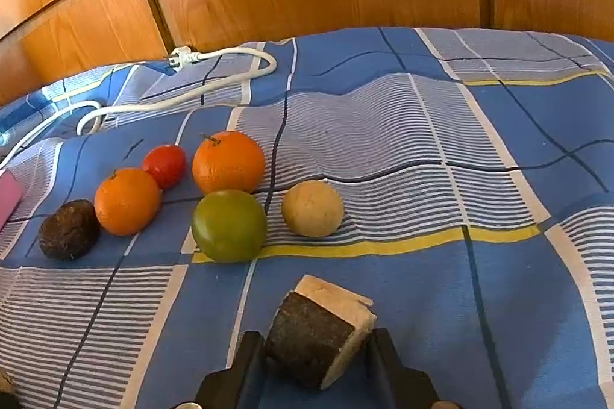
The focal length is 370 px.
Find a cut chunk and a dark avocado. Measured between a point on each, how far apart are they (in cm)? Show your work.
Cut chunk: pixel (320, 340), depth ≈ 10.7 cm
Dark avocado: pixel (70, 229), depth ≈ 17.9 cm
Difference in the image plane ≈ 14.5 cm
Depth difference = 17.9 - 10.7 = 7.2 cm
Total distance = √(difference in the image plane² + depth difference²) = √(14.5² + 7.2²) = 16.2 cm
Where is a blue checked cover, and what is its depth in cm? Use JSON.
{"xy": [594, 244], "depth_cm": 12.2}
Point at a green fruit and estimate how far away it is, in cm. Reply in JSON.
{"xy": [229, 226], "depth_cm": 15.0}
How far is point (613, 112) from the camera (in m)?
0.191
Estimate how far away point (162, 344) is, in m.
0.137
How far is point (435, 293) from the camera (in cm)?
13.1
